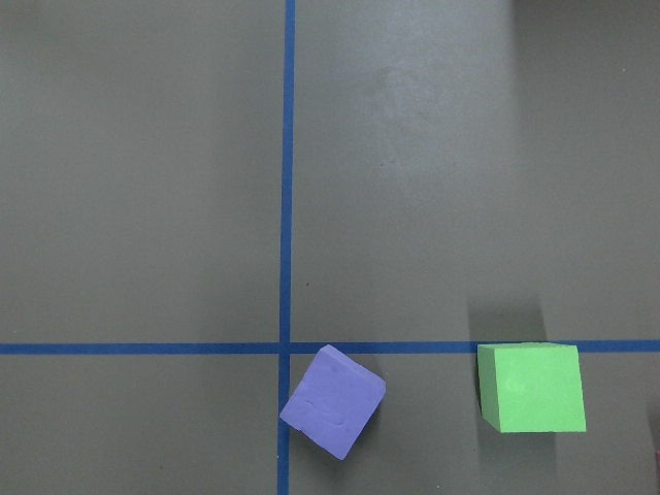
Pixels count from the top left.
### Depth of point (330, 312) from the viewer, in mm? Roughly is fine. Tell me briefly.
427mm, roughly.

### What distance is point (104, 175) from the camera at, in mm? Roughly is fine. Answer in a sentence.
That's 468mm.

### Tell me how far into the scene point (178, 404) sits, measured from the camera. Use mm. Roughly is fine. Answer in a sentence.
It's about 429mm away.

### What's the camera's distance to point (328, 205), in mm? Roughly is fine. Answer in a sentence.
It's roughly 441mm from the lens.

